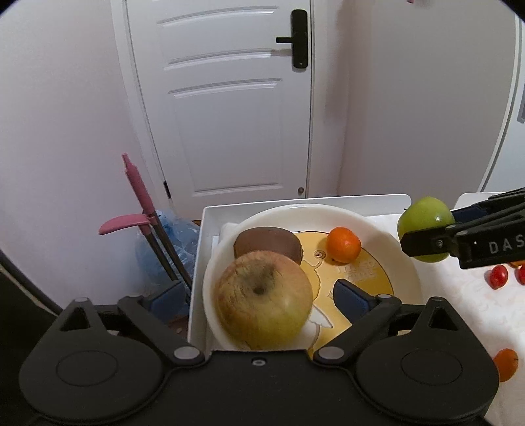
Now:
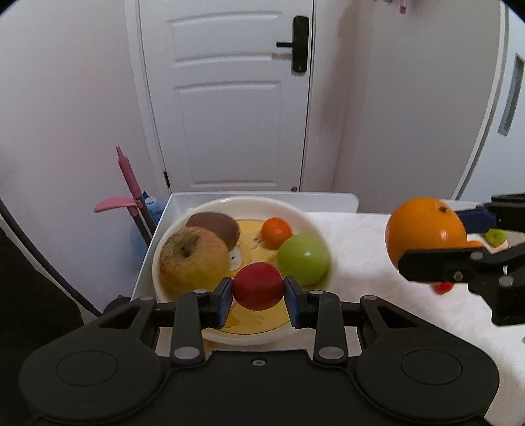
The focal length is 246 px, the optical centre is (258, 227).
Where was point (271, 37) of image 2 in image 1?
[269, 33]
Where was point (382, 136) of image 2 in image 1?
[395, 129]
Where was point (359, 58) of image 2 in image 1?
[360, 50]
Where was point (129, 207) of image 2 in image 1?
[140, 225]
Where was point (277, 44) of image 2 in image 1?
[276, 40]
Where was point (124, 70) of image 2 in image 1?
[114, 76]
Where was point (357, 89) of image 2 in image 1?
[360, 82]
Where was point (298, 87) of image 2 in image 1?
[300, 83]
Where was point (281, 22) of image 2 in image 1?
[278, 17]
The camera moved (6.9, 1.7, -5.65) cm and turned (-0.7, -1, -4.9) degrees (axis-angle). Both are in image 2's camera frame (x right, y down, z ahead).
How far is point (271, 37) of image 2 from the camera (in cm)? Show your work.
In image 1: (269, 33)
Lens distortion: too large to triangulate
Depth ≈ 81.8 cm
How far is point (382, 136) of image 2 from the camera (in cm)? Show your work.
In image 1: (395, 129)
Lens distortion: too large to triangulate
Depth ≈ 73.8 cm
